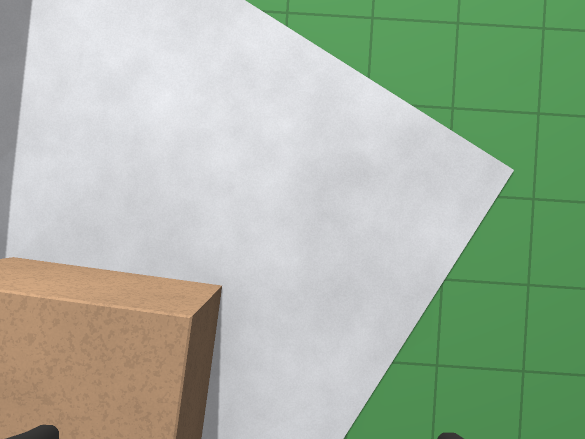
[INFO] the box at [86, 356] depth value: 177 millimetres
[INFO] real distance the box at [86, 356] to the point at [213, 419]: 103 millimetres
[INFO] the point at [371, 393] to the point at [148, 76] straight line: 201 millimetres
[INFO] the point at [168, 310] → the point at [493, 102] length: 193 millimetres
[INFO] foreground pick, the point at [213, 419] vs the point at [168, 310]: the point at [168, 310]
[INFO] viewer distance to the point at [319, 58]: 258 millimetres
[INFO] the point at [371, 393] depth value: 259 millimetres
